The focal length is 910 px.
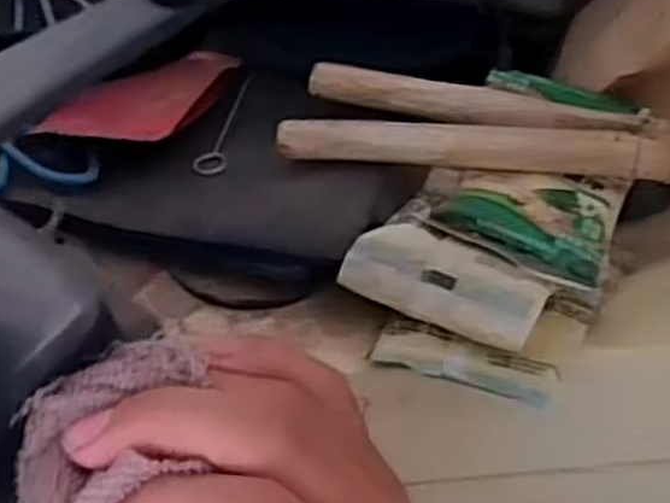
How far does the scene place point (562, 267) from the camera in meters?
0.33

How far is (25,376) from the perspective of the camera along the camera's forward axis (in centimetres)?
20.4

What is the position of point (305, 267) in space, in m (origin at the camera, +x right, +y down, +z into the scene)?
(-0.011, 0.006, 0.344)

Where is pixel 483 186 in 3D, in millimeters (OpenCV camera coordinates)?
(58, -25, 352)

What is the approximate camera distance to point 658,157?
0.34 meters

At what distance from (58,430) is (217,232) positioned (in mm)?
157

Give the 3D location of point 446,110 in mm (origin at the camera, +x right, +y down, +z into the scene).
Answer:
(47, -59, 382)

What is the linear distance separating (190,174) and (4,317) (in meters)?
0.17

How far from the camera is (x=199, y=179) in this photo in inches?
14.78

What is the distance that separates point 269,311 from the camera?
355mm

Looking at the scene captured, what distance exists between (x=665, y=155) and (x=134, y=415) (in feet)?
0.76

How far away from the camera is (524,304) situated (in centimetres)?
31.6

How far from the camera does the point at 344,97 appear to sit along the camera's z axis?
0.40m

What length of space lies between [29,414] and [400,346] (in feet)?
0.52

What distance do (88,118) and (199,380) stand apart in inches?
8.16

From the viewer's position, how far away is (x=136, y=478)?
190 millimetres

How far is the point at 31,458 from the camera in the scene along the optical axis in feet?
0.67

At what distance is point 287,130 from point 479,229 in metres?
0.09
